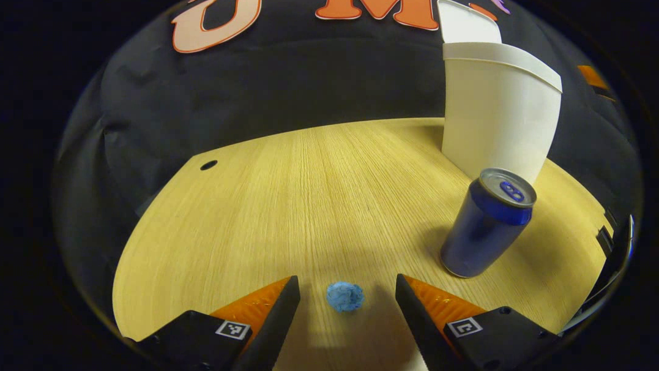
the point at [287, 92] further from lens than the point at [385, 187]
yes
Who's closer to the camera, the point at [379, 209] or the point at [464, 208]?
the point at [464, 208]
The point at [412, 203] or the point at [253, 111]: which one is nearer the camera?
the point at [412, 203]
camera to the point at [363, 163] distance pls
around 14.5 in
